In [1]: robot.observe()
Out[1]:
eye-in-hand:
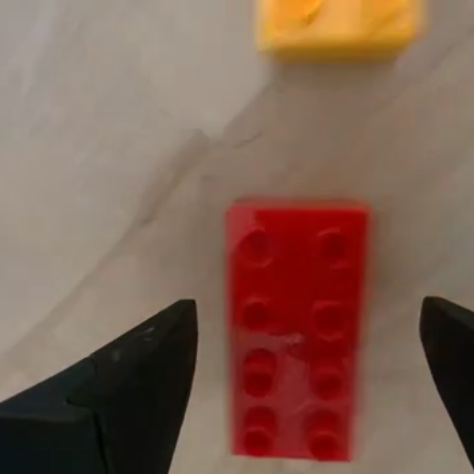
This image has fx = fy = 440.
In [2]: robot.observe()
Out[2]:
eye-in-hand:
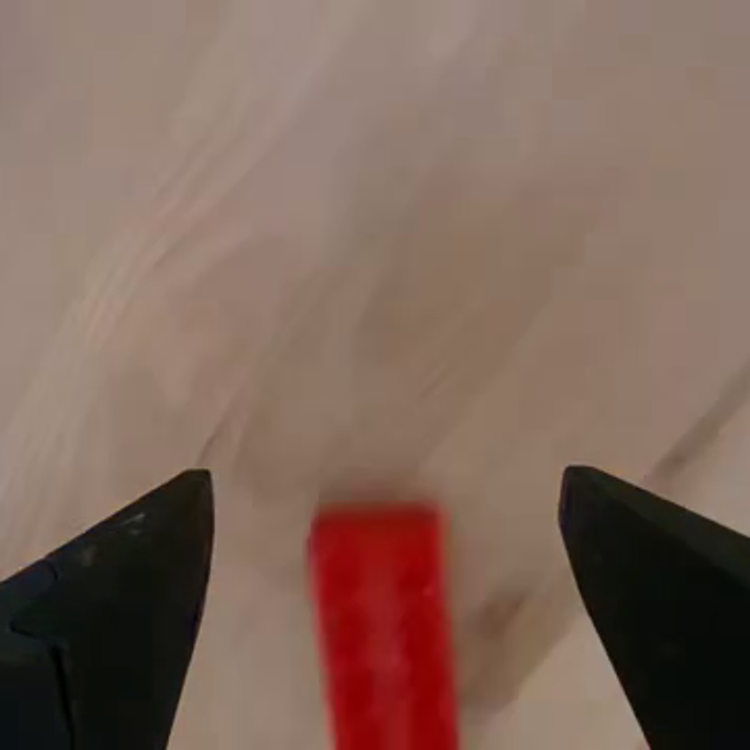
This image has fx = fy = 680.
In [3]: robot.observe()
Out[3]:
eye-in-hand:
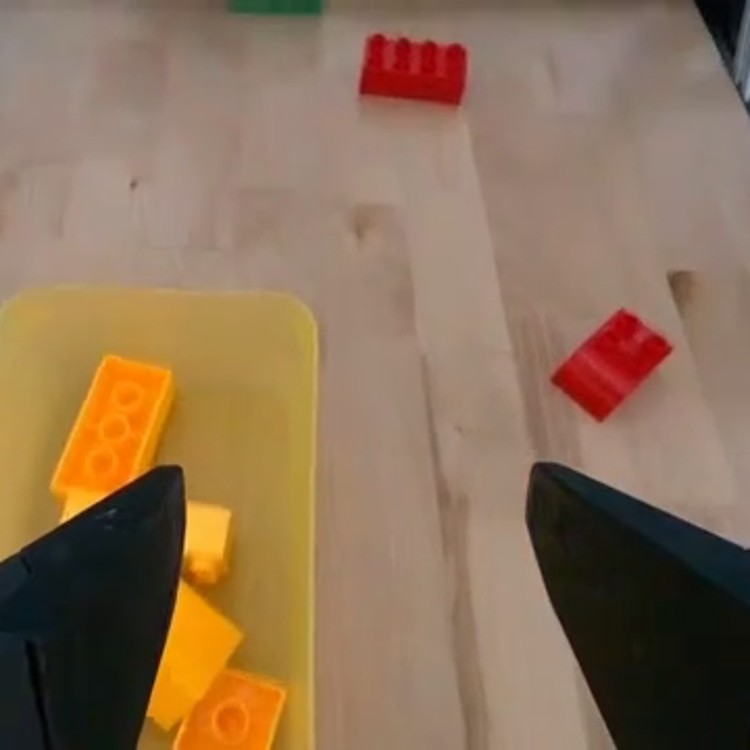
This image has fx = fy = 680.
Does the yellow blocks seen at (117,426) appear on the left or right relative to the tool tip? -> left
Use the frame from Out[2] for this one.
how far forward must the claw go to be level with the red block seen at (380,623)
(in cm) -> 3.6 cm
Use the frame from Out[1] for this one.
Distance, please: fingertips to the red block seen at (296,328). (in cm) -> 1.5 cm
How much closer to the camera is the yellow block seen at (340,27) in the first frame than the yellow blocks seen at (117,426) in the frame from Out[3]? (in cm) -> 20.1 cm
